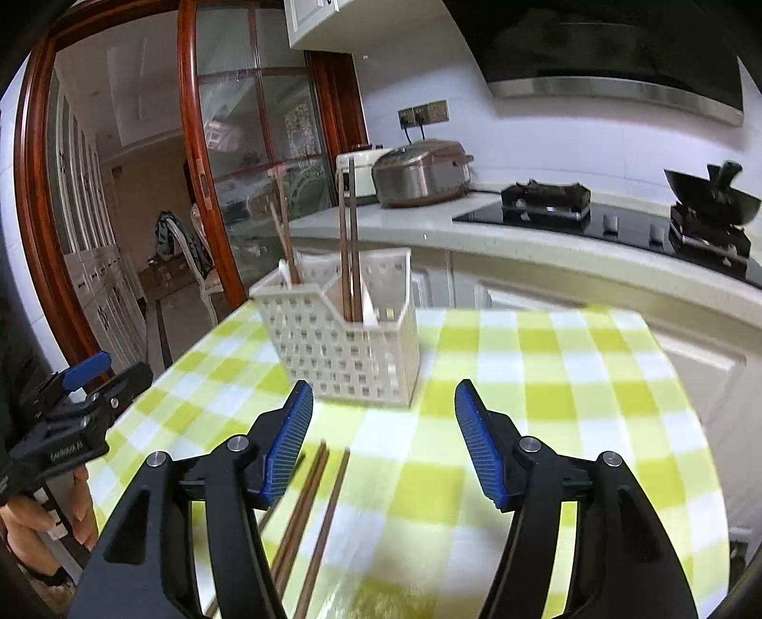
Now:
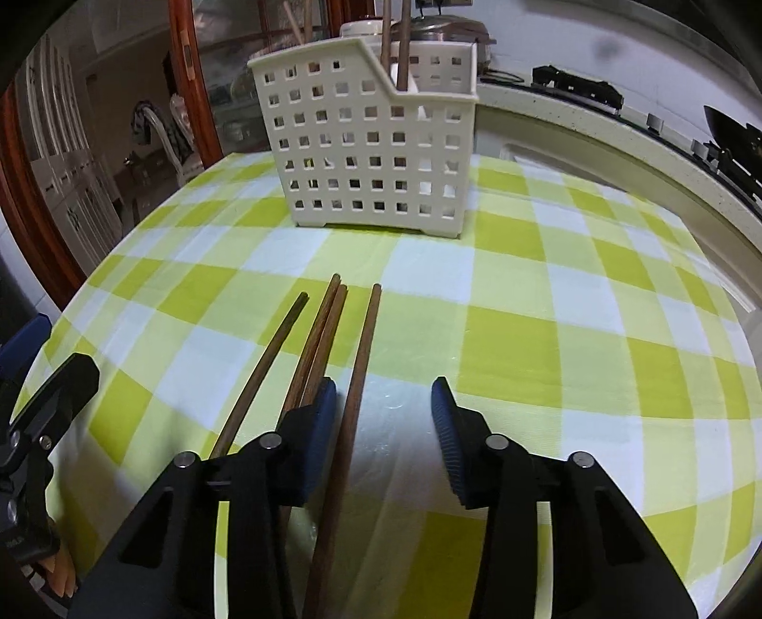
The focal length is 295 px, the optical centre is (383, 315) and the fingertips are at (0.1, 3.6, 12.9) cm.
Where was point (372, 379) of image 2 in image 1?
[339, 514]
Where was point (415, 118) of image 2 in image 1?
[363, 341]
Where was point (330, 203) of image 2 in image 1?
[319, 386]
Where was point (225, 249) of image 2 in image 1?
[250, 410]
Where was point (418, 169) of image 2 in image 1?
[371, 371]
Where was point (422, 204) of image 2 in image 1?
[378, 390]
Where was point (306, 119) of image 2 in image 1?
[295, 335]
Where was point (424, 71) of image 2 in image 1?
[375, 278]
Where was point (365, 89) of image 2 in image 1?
[328, 319]
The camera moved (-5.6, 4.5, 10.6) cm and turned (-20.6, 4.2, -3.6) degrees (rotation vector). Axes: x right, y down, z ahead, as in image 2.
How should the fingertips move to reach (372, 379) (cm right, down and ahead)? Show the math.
Match in image 1: (339, 514)
Lens distortion: too large to triangulate
Depth ≈ 14.3 cm
Right of the camera = (x - centre x) · depth / focal length = (372 - 383) · 14.3 / 295 = -0.5 cm
Down from the camera = (y - centre y) · depth / focal length = (379 - 315) · 14.3 / 295 = 3.1 cm
Offset = (right, down, depth) - fingertips = (-0.5, 3.1, 14.3) - (0.1, 3.6, 12.9) = (-0.6, -0.5, 1.4) cm
Between the fingers? maybe
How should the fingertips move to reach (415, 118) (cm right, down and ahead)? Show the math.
Match in image 1: (363, 341)
Lens distortion: too large to triangulate
Depth ≈ 14.8 cm
Right of the camera ≈ 1.9 cm
Down from the camera ≈ -11.8 cm
Offset = (right, down, depth) - fingertips = (1.9, -11.8, 14.8) - (0.1, 3.6, 12.9) = (1.8, -15.4, 1.9) cm
Between the fingers? no
